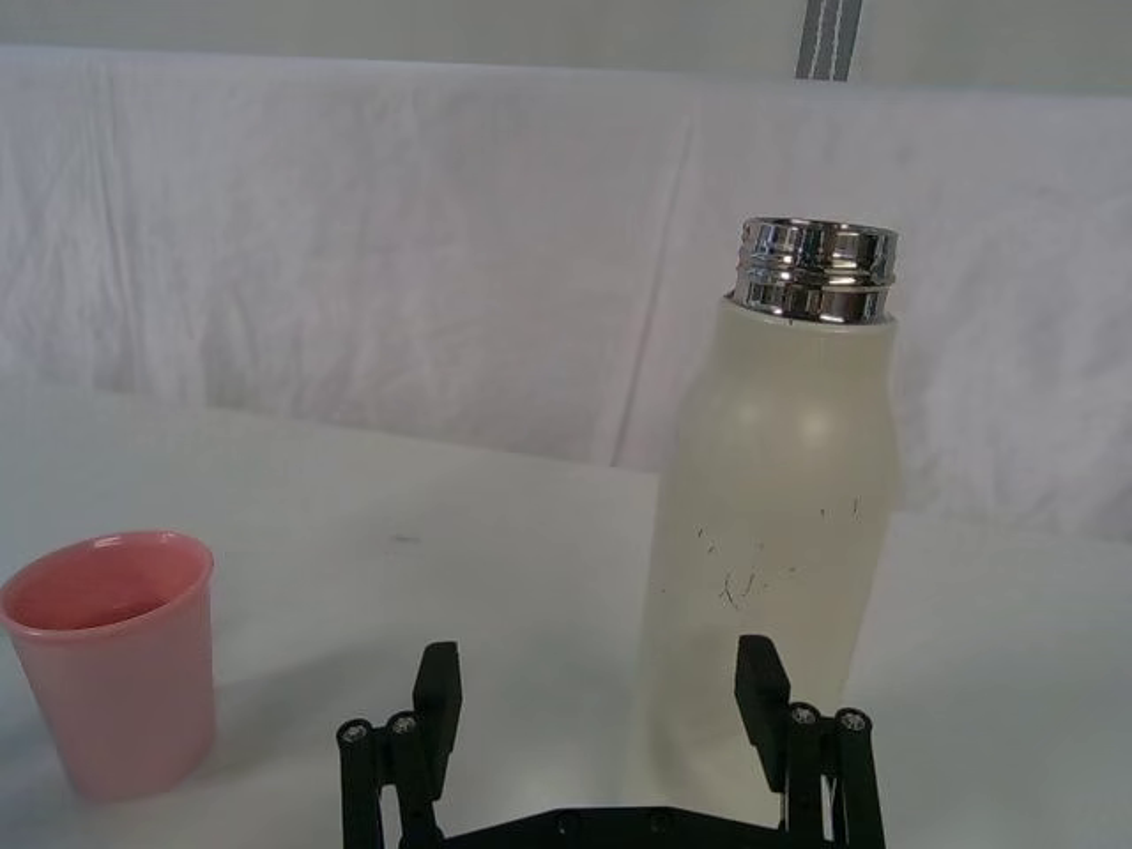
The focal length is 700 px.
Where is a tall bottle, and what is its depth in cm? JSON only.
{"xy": [780, 476], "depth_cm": 19.3}
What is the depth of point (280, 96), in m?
0.600
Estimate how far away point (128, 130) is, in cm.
63.9
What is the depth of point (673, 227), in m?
0.561
